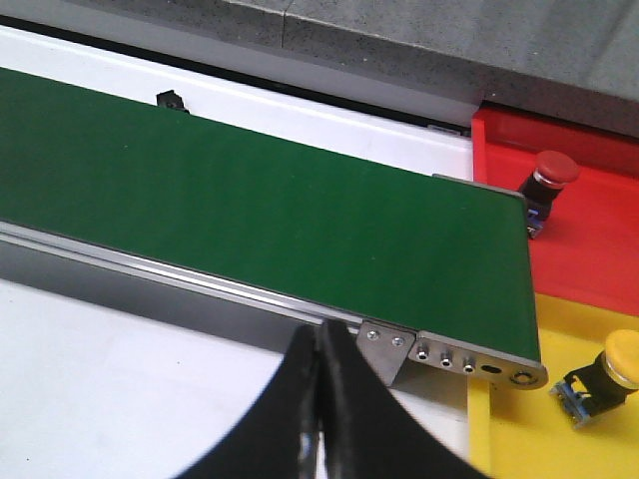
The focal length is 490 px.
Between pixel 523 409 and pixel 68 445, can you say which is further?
pixel 523 409

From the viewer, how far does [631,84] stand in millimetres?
504

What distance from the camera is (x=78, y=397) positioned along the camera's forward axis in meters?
0.313

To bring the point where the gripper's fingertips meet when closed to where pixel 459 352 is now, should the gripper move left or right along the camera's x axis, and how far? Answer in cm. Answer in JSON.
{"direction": "right", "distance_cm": 8.2}

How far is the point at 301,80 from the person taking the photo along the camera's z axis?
0.569 meters

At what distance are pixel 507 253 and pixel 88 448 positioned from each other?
29.8cm

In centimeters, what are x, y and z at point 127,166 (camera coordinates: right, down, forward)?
(-13.7, -4.4, 35.7)

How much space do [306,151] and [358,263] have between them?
11.6cm

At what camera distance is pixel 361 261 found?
1.071 ft

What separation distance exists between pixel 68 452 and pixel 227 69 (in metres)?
0.432

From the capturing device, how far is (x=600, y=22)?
1.992 ft

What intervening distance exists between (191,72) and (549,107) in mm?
398

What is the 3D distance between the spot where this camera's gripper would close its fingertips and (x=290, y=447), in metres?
0.050

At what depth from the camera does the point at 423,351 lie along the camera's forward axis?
299 mm

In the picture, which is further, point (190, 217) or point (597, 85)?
point (597, 85)

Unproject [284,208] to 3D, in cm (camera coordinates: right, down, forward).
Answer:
(-2.3, -1.4, 35.0)

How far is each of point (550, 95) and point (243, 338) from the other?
38.7 centimetres

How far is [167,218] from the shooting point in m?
0.330

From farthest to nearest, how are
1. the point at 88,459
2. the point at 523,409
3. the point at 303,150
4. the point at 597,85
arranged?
1. the point at 597,85
2. the point at 303,150
3. the point at 523,409
4. the point at 88,459

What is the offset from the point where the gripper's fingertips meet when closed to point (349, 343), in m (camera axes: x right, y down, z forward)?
(0.004, -0.008, -0.016)

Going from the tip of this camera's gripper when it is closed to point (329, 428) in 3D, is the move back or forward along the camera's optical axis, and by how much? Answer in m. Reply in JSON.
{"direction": "back", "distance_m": 0.027}

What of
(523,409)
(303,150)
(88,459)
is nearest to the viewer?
(88,459)

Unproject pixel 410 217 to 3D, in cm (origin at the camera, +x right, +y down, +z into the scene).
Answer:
(6.9, -0.8, 36.1)

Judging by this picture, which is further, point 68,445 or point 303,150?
point 303,150

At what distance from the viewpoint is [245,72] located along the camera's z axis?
0.578 meters

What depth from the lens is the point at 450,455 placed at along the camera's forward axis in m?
0.064

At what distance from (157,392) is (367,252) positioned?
0.166 metres
